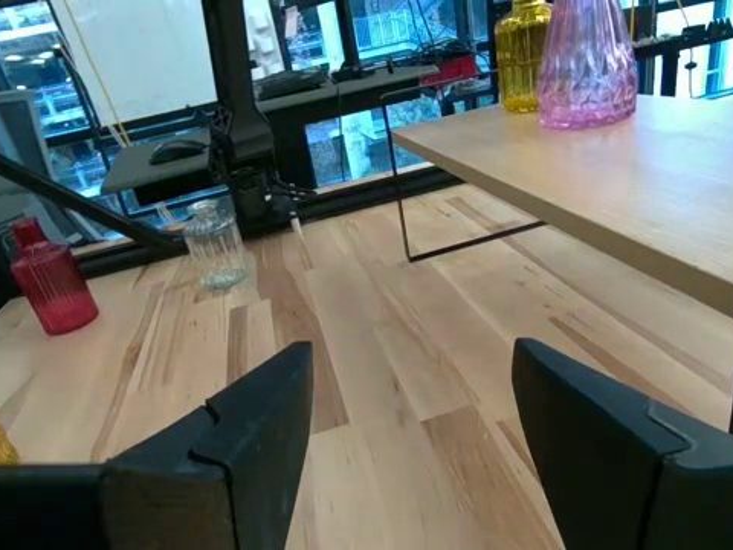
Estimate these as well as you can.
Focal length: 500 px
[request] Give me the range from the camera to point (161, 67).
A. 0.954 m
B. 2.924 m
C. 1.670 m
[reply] B
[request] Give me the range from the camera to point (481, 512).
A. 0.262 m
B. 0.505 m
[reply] A
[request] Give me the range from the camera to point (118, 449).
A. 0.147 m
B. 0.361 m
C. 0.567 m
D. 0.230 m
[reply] B
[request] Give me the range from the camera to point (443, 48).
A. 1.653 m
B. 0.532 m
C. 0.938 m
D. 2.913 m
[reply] D
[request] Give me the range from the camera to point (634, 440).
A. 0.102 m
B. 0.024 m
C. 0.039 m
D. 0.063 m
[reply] D
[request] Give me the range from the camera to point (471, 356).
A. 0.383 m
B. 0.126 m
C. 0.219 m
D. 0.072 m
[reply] A
